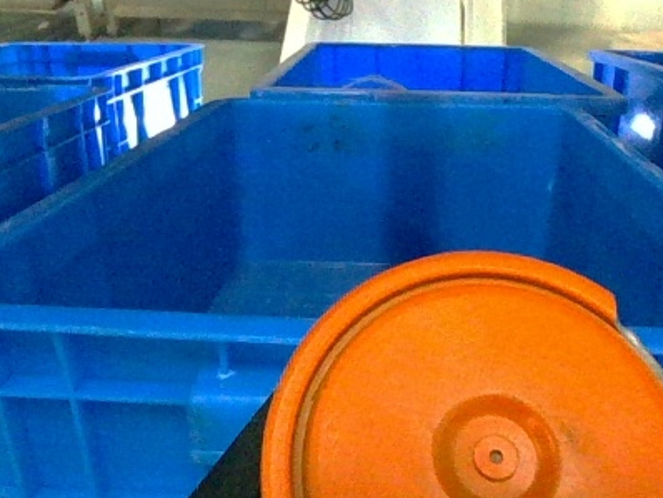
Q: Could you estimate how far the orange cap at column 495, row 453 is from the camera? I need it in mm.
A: Around 63 mm.
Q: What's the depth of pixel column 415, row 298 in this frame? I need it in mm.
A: Around 69 mm.
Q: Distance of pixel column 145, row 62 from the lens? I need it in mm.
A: Around 834 mm.
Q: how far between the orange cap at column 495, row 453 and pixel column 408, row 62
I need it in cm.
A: Around 103.0 cm.
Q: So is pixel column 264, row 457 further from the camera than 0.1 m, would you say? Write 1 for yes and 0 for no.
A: 0
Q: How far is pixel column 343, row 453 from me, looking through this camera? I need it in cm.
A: Around 6.5 cm.
